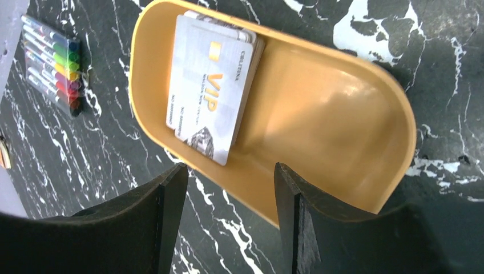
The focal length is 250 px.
gripper advance to level with the tan oval plastic tray at pixel [328, 121] = 2.6 cm.
Euclidean distance to the whitish VIP card at pixel [219, 55] from fingertips = 7.2 cm.
hand lateral shift for the tan oval plastic tray at pixel [328, 121] = 6.2 cm to the right.
